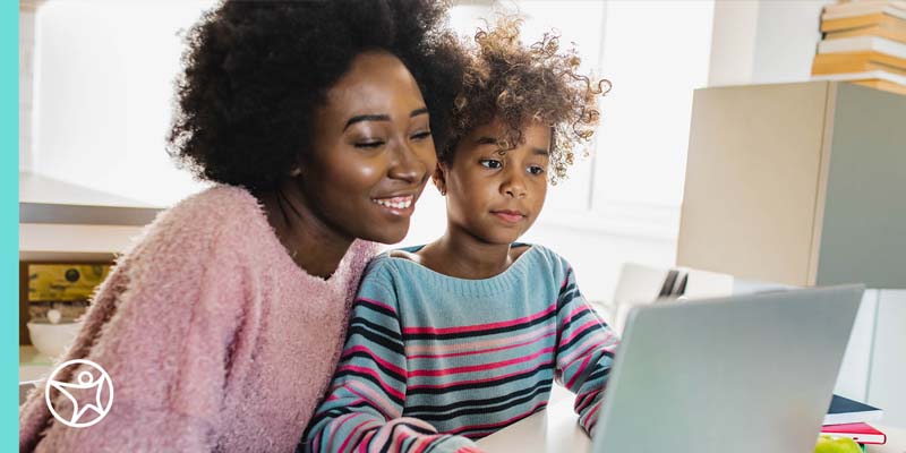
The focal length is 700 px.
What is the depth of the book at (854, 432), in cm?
108.8
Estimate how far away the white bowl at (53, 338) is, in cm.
107.6
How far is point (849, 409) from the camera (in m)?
1.13
